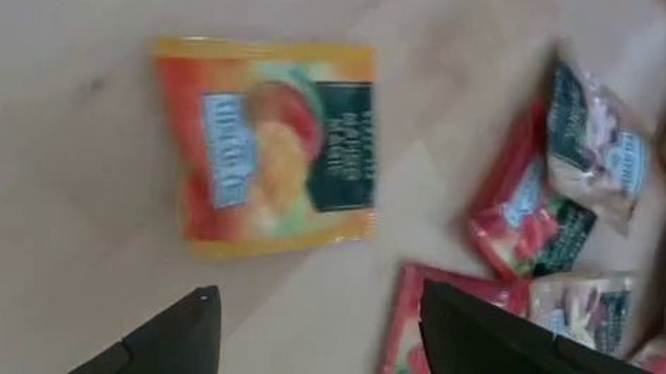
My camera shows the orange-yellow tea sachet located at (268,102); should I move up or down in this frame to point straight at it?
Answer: up
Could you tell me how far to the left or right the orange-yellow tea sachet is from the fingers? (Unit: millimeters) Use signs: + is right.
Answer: -12
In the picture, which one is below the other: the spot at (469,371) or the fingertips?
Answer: the spot at (469,371)
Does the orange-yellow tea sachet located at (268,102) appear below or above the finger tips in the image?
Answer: above
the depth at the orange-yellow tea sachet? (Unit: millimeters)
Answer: 133
